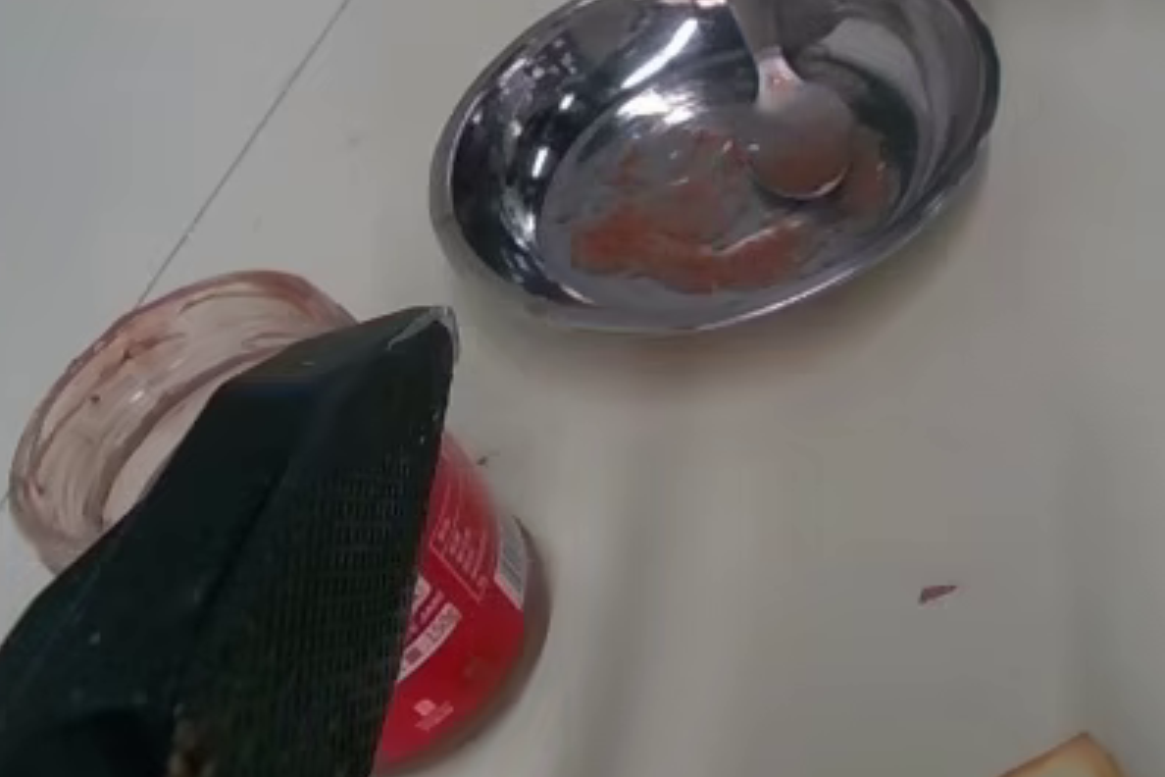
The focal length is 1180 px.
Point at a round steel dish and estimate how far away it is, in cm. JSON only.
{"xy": [619, 101], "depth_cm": 31.2}
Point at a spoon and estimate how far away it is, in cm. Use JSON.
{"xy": [795, 145], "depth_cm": 29.0}
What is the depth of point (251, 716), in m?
0.063
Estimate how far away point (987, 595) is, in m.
0.201
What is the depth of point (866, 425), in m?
0.232
